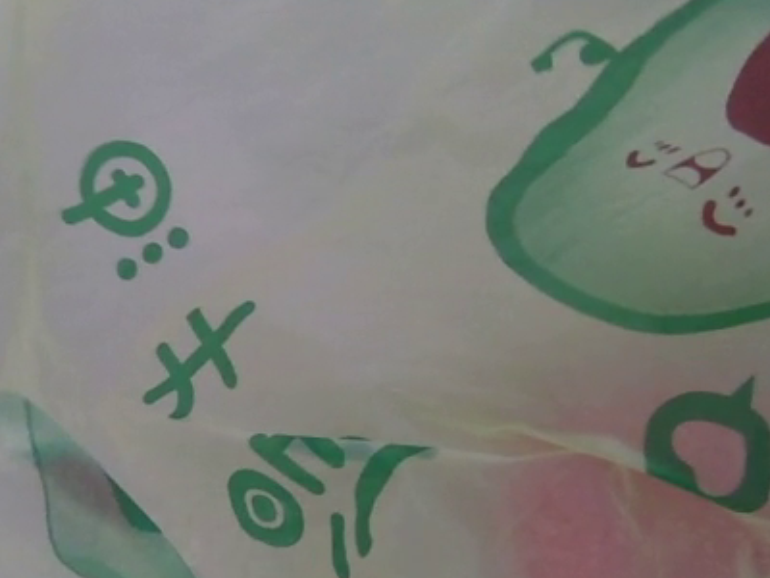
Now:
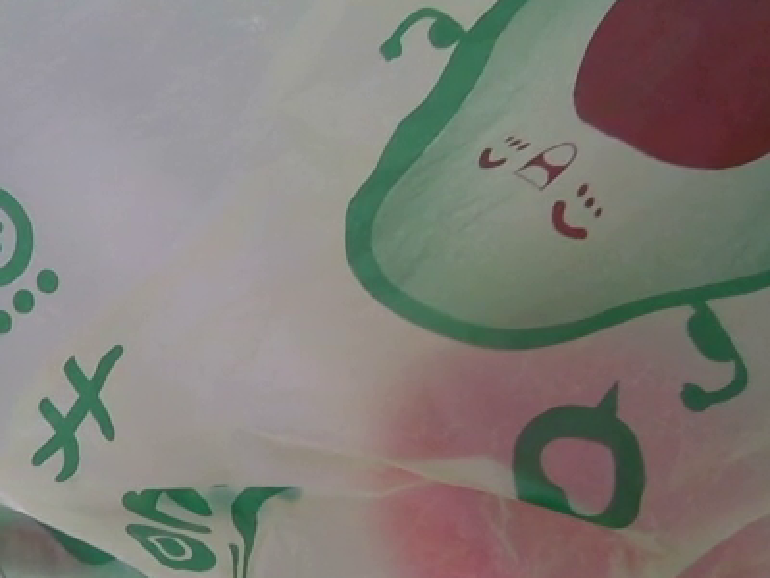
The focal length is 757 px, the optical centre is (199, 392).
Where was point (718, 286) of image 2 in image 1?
out of view
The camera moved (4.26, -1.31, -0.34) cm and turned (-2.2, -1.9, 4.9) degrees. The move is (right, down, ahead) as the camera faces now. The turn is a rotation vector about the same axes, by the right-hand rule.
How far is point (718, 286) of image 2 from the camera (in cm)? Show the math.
Match in image 1: out of view, so can't triangulate
Estimated depth ≈ 12.6 cm
